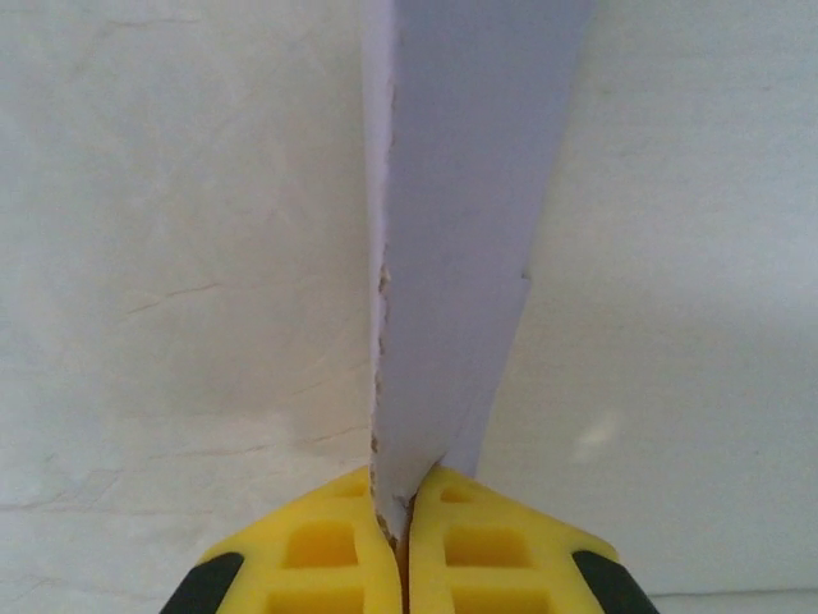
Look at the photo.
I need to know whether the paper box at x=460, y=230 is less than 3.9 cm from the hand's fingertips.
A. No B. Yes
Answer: A
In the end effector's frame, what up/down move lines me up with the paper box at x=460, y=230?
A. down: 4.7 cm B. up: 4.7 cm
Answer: B
